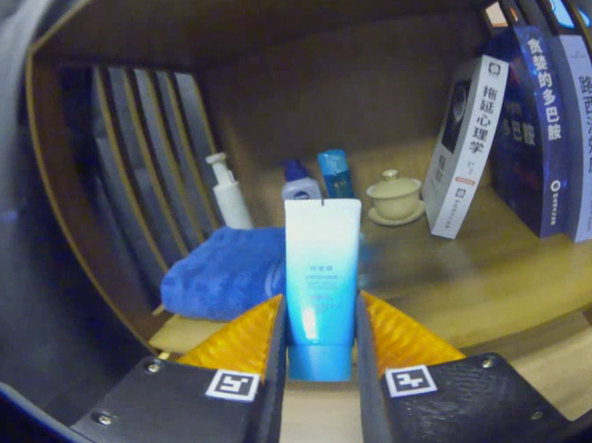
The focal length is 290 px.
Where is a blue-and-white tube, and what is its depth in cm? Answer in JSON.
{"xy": [323, 247], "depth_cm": 12.5}
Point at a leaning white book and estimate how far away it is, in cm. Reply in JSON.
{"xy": [466, 140], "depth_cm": 28.9}
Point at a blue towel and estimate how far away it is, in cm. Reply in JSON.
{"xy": [224, 273], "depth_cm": 26.3}
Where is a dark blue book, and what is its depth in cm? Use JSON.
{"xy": [545, 124], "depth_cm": 21.9}
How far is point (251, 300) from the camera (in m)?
0.238
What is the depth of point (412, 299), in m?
0.243
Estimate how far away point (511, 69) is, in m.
0.243
